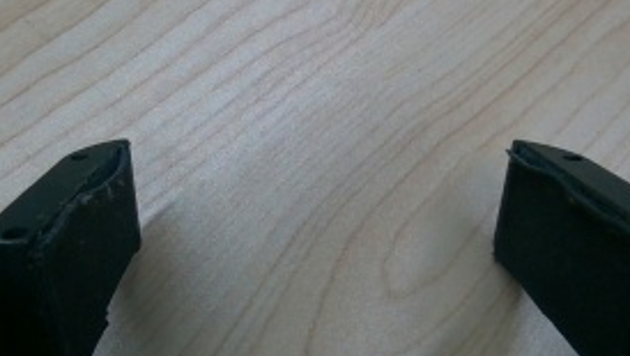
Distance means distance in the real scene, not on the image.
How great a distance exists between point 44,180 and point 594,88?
0.395 feet

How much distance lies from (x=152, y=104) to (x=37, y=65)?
3.1 cm

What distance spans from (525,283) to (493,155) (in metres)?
0.03

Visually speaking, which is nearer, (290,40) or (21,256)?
(21,256)

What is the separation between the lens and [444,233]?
10.5 cm

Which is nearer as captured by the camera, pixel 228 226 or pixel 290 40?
pixel 228 226

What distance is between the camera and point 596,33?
0.430 feet

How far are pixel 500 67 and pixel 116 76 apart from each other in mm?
93

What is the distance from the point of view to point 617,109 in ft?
0.40

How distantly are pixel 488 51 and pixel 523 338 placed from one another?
0.226 feet

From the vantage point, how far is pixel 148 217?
0.336ft

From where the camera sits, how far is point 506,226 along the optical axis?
0.301 feet

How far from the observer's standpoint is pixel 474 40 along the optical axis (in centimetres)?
12.8

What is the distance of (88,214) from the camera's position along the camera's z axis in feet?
0.23

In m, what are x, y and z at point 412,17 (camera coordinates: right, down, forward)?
(0.025, -0.041, 0.130)

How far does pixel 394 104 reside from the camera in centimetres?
11.8

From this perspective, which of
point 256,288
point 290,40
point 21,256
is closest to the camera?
point 21,256

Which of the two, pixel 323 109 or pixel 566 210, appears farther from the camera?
pixel 323 109

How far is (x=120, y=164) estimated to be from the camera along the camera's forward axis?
0.265ft

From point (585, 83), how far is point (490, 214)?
4.4 centimetres

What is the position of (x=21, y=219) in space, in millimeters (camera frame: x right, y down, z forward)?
(-38, 5, 62)

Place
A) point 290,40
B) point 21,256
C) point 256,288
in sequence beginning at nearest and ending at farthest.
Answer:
point 21,256, point 256,288, point 290,40

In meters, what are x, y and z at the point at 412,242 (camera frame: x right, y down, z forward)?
(0.020, 0.013, 0.103)
